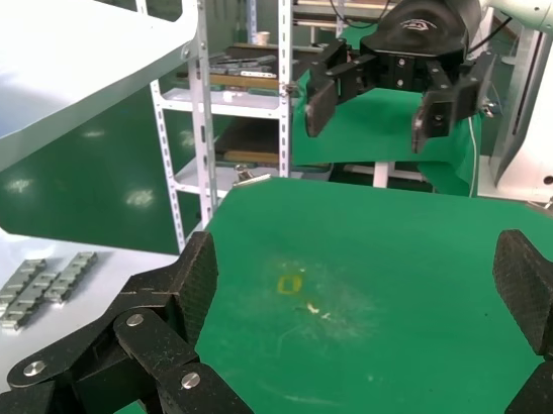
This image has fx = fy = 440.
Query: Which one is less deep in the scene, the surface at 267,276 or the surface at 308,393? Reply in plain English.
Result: The surface at 308,393 is nearer.
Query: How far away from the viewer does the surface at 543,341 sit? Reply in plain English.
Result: Estimated at 11.7 cm.
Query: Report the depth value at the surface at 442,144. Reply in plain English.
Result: Maybe 138.0 cm.
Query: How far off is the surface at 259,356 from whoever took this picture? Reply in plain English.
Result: The surface at 259,356 sits about 49.3 cm away.
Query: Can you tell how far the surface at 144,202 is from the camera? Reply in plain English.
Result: 231.1 cm, roughly.
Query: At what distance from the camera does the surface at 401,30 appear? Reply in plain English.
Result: Roughly 34.2 cm.
